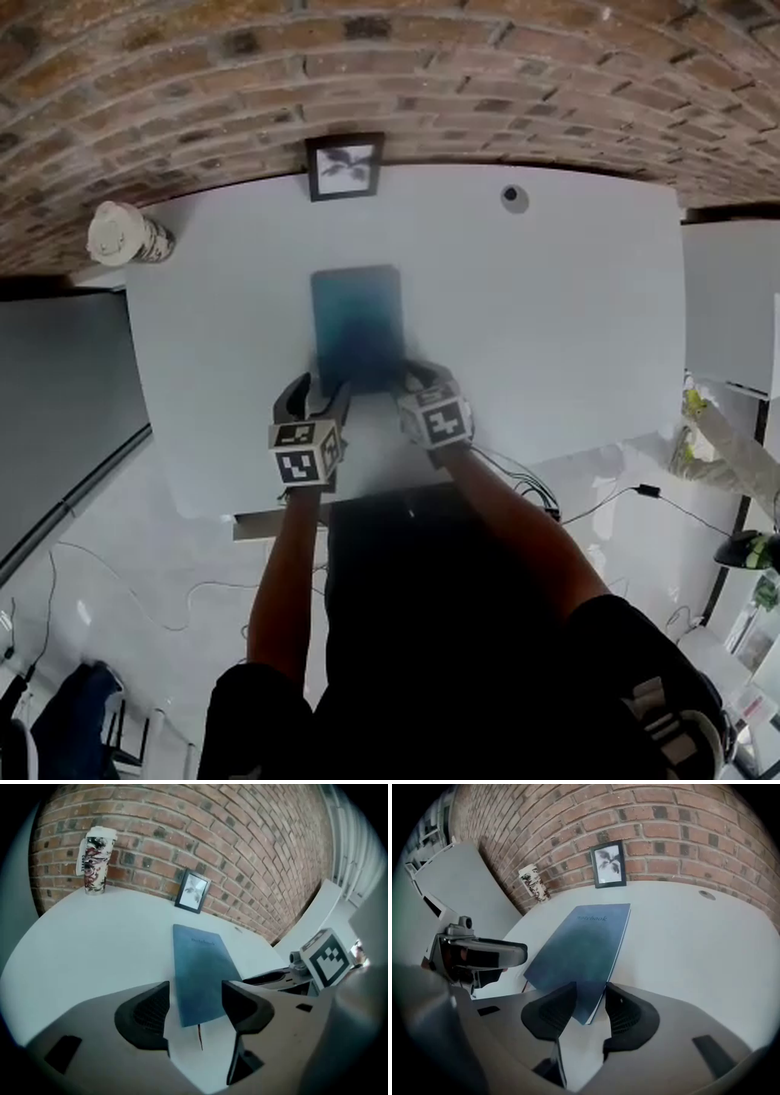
- range to pixel (261, 935): 31.9 inches
- proximity winner pixel (163, 941) vs pixel (258, 885): pixel (163, 941)
- nearest to cam (pixel (129, 969)|pixel (202, 937)): pixel (129, 969)
- distance camera to pixel (234, 967): 8.1 inches
- camera range to pixel (223, 892): 15.7 inches
